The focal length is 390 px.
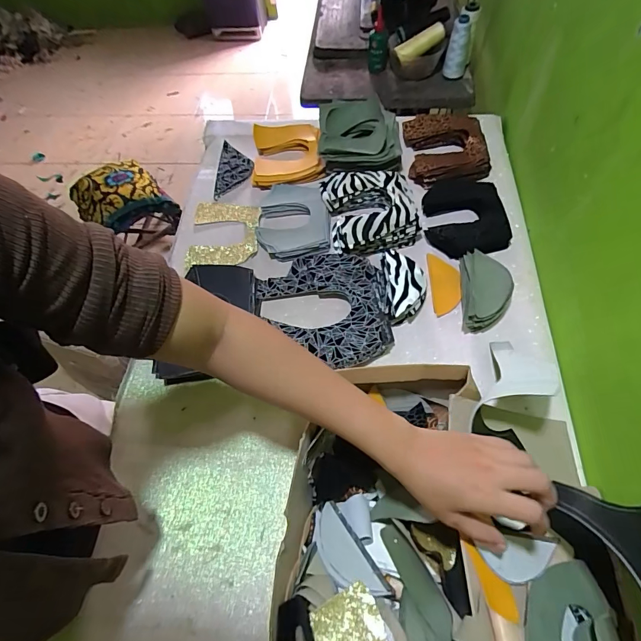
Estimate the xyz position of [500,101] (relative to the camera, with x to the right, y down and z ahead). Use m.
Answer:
(0.364, -0.444, 0.781)

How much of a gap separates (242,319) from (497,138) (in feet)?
2.312

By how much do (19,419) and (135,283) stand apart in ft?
0.375

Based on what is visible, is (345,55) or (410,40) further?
(345,55)

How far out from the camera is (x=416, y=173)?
70.7cm

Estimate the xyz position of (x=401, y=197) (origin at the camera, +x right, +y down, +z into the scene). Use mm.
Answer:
(133, -202, 635)

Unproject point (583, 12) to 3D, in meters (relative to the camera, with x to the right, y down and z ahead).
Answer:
(0.342, -0.400, 0.501)

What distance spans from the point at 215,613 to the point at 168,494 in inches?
5.47

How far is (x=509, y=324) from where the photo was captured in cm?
54.6

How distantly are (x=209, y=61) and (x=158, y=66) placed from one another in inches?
14.84

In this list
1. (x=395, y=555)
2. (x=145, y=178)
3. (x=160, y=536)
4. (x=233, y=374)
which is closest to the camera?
(x=233, y=374)

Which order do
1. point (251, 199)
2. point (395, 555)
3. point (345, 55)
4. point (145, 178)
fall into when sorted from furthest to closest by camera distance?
point (145, 178) → point (345, 55) → point (251, 199) → point (395, 555)

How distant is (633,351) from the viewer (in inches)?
15.37

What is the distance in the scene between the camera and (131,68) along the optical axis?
2.296 meters

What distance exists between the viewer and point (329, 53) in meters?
0.935

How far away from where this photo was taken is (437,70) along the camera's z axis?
2.834 ft

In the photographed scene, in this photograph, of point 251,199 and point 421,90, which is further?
point 421,90

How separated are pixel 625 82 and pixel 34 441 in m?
0.641

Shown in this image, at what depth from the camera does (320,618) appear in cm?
35.3

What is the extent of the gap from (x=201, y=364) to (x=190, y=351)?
2.3 centimetres

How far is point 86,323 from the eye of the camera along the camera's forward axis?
0.832 ft

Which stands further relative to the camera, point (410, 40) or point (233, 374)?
point (410, 40)

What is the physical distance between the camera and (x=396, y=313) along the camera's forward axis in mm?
546
